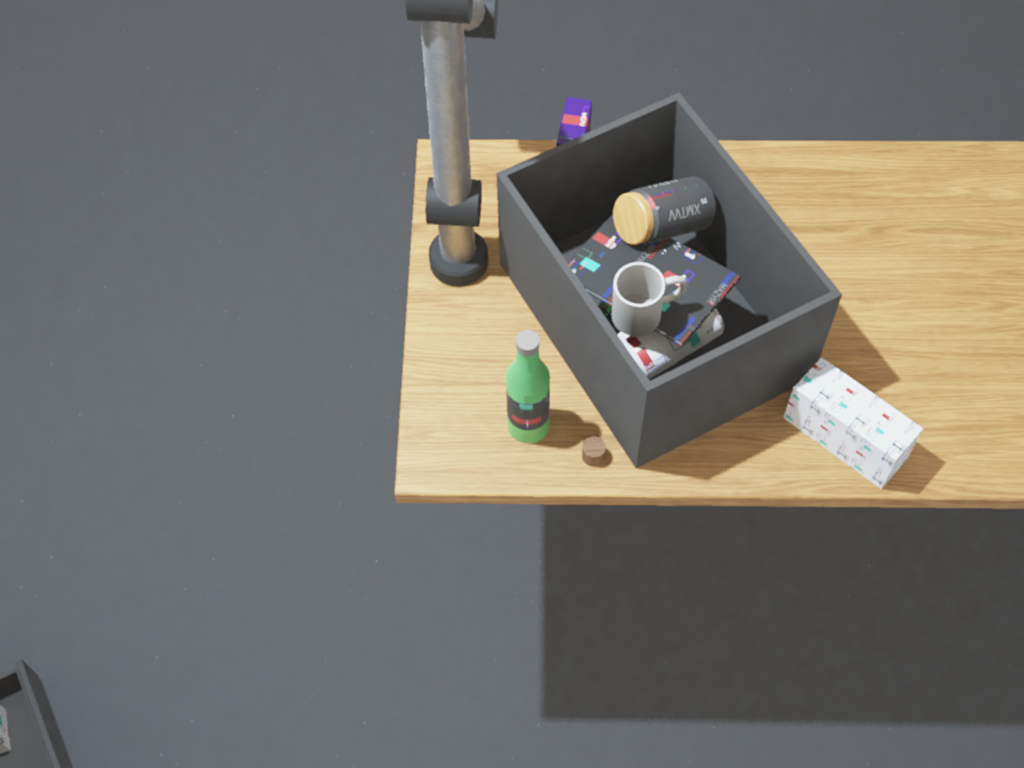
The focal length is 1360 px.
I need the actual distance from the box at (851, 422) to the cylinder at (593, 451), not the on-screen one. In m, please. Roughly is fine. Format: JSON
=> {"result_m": 0.4}
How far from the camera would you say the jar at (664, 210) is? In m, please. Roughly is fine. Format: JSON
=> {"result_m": 1.9}
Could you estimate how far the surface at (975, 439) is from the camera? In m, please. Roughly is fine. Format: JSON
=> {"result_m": 1.9}
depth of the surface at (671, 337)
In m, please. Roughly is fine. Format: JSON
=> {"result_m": 1.8}
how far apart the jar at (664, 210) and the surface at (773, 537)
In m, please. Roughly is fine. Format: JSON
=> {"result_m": 1.1}
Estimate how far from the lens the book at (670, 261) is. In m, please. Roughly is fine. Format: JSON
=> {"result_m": 1.9}
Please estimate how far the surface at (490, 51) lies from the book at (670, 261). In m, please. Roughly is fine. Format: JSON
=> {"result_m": 1.7}
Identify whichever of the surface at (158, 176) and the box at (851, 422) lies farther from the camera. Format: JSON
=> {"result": "surface at (158, 176)"}
